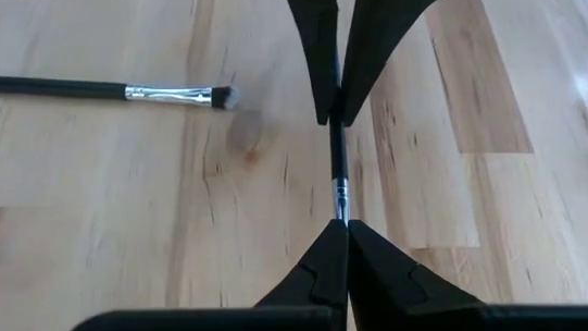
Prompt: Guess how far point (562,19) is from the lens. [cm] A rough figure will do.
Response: around 23 cm

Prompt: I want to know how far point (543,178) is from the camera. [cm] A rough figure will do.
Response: around 17 cm

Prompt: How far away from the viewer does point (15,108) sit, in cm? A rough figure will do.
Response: around 18 cm

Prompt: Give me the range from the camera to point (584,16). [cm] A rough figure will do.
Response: around 23 cm

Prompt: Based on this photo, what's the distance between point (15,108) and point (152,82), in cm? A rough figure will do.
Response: around 6 cm

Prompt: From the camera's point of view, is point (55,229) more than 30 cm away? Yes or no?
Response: no

